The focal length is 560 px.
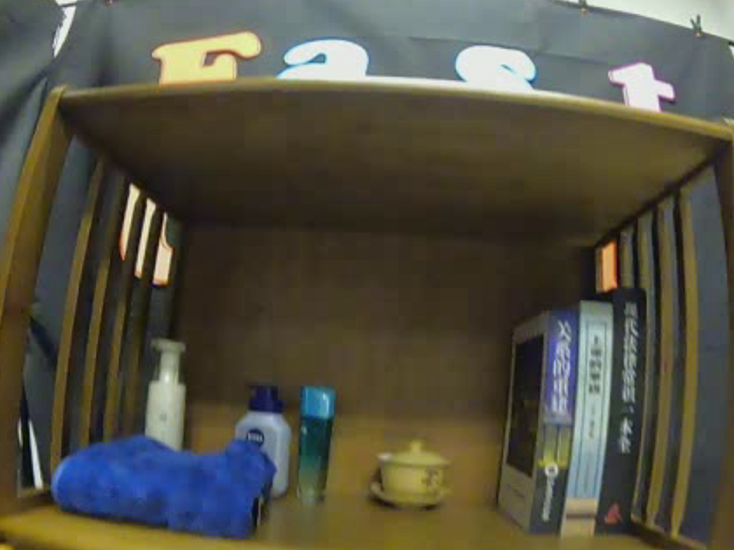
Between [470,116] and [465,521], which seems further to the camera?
[465,521]

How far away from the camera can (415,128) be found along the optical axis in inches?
17.86

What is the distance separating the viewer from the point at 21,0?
43.32 inches

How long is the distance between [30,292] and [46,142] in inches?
5.62

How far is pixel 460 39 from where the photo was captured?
133.8cm

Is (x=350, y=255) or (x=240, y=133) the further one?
(x=350, y=255)

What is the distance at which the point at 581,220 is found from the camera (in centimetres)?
63.0

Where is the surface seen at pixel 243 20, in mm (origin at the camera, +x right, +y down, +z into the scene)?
(-327, -823, 1384)

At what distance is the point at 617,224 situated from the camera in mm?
627

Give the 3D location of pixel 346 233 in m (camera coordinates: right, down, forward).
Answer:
(-0.026, -0.065, 0.751)

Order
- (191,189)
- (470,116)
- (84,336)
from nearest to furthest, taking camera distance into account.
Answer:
(470,116) → (84,336) → (191,189)

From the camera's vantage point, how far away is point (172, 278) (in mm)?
727

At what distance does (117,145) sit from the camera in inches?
19.43

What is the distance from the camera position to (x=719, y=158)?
41.2 cm

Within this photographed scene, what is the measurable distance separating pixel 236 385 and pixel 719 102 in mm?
1475

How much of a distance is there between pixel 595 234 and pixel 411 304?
25.8 cm

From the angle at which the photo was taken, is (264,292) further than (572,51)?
No

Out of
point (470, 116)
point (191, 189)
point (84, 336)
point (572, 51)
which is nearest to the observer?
point (470, 116)

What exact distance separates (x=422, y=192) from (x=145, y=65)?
1.155 m

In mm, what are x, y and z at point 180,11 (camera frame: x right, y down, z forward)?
(-523, -903, 1406)

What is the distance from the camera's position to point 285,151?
512 mm

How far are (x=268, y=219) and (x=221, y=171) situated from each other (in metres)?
0.165

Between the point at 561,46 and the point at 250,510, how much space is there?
4.755ft
